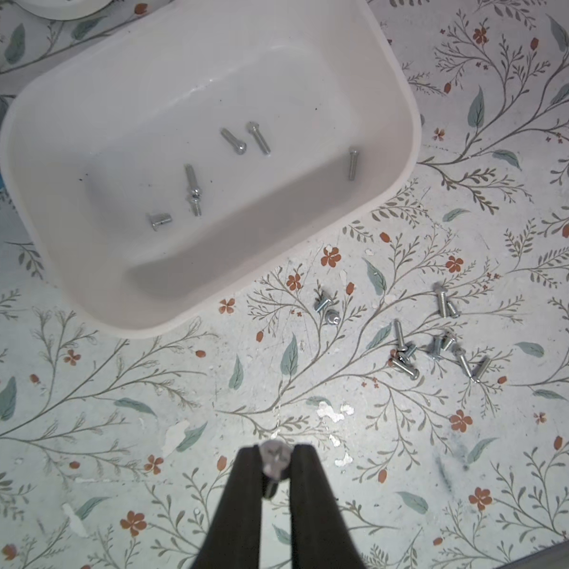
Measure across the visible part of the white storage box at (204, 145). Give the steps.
Real span ≈ 24.6 cm
Opposite edges: (34, 244), (386, 40)
Span in the image = √((386 - 34)² + (244 - 40)²) = 407 px
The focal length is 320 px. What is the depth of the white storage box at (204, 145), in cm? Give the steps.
Depth = focal length · real span / span in the image = 320 · 24.6 / 407 = 19.3 cm
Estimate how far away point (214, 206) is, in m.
0.254
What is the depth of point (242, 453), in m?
0.084
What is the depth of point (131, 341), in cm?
25.5
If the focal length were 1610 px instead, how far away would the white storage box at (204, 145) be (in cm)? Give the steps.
Depth = focal length · real span / span in the image = 1610 · 24.6 / 407 = 97.3 cm
